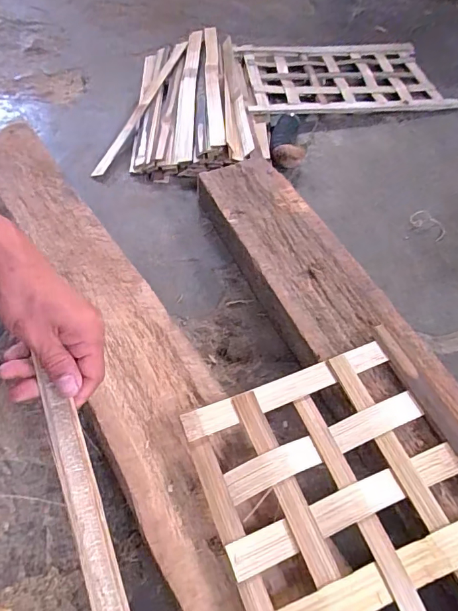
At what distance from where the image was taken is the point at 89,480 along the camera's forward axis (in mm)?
316

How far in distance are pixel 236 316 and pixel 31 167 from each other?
36.3cm

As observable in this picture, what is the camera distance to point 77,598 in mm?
374

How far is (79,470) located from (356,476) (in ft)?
0.721

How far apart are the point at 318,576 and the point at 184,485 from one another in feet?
0.398

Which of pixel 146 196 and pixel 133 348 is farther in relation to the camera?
pixel 146 196

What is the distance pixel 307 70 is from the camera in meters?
0.820

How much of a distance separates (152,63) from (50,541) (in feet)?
2.790

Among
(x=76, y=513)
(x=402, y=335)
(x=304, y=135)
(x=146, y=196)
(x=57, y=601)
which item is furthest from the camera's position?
(x=304, y=135)

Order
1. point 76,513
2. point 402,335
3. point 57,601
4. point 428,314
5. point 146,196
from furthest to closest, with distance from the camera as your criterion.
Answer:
point 146,196, point 428,314, point 402,335, point 57,601, point 76,513

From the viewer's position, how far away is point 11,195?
1.909ft

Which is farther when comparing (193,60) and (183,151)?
(193,60)

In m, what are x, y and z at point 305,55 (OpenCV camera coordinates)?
(0.145, -0.476, 0.836)

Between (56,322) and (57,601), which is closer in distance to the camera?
(56,322)

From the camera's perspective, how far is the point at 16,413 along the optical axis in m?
0.475

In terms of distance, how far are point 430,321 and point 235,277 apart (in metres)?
0.238

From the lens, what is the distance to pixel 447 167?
697mm

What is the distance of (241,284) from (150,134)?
1.088ft

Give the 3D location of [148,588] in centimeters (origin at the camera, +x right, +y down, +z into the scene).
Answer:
(-6.8, 23.7, 37.6)

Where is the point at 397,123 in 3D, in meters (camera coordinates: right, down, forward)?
(0.288, -0.312, 0.761)

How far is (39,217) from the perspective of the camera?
56.2cm

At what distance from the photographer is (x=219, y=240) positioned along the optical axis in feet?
1.955

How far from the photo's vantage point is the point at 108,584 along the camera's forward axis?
28.6cm
